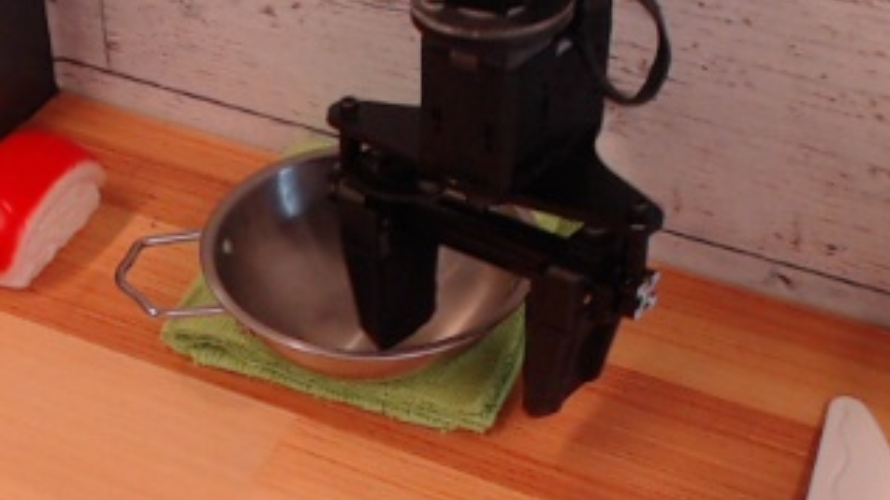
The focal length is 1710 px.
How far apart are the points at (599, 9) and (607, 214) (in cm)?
5.4
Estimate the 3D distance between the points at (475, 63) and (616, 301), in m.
0.070
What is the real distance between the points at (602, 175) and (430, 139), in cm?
4.5
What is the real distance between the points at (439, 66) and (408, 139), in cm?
3.2
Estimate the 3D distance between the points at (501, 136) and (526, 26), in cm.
3.1
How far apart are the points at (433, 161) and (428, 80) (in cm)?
2.3
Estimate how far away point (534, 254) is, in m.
0.445
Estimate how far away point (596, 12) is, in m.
0.432
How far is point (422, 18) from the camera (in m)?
0.410
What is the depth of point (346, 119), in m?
0.463
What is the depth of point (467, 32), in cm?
40.3
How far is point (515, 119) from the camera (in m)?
0.422
